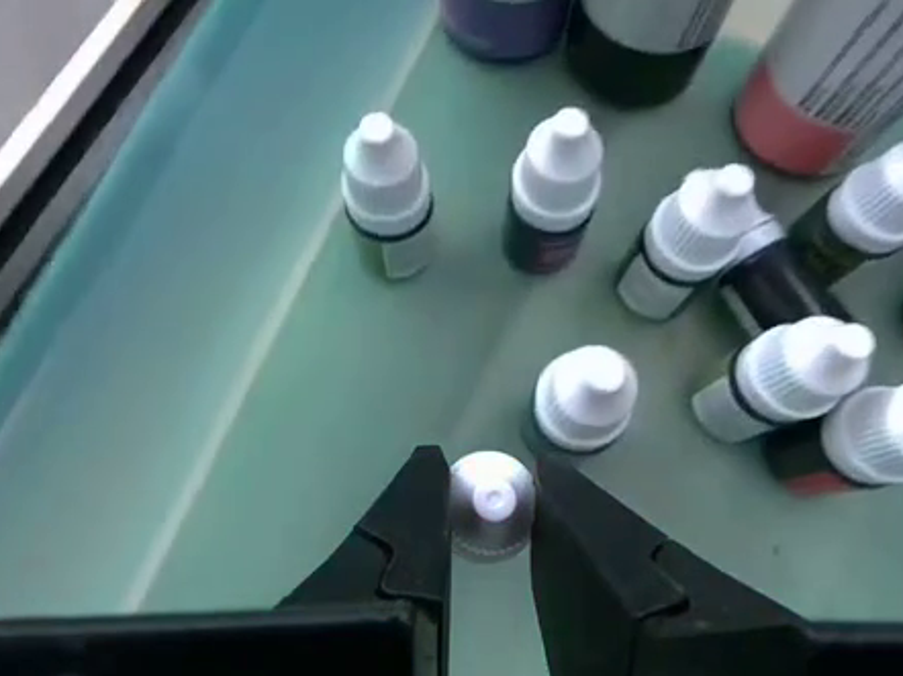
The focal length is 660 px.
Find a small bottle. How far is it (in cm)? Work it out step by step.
Position in the image: (558, 164)
Opposite edges: (512, 185), (597, 196)
Apparent size = √((597 − 512)² + (196 − 185)²) = 86 px
Actual size ≈ 1.7 cm
Distance from the camera = focal length × actual size ÷ apparent size = 660 × 1.7 ÷ 86 = 13.0 cm
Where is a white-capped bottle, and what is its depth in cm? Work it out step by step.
Position in the image: (387, 176)
Opposite edges: (344, 204), (430, 187)
Apparent size = √((430 − 344)² + (204 − 187)²) = 88 px
Actual size ≈ 1.8 cm
Distance from the camera = focal length × actual size ÷ apparent size = 660 × 1.8 ÷ 88 = 13.5 cm
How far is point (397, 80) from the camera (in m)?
0.18
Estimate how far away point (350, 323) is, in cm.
15.9
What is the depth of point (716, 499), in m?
0.15
